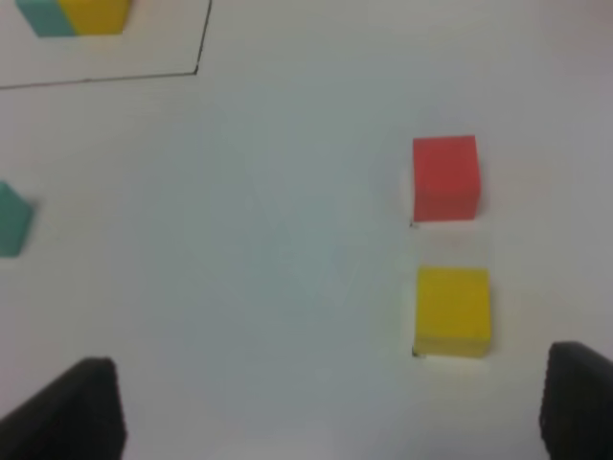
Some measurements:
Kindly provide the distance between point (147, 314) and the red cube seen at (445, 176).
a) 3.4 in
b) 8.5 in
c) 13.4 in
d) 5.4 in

b

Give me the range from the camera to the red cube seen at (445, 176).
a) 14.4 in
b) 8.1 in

a

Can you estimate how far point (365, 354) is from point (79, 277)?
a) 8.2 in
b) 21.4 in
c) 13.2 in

a

